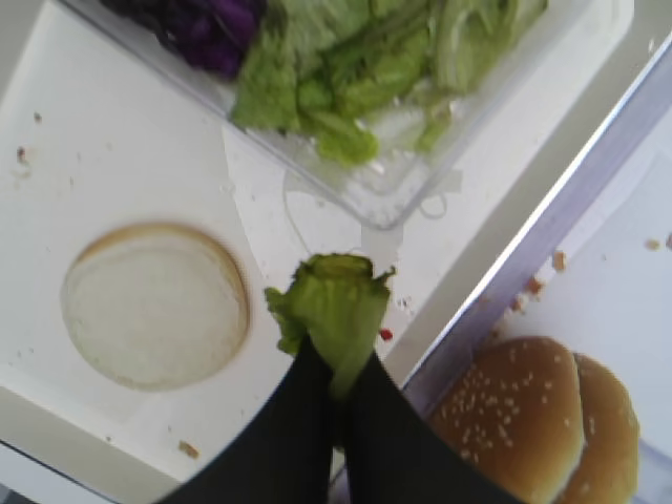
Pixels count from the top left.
### depth of pixel (25, 276) relative to pixel (563, 445), how much more
(in inches) Return JSON.
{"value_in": 3.7}

### For this image, determine the depth of the lettuce at (331, 311). (in inches) Return JSON.
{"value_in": 4.2}

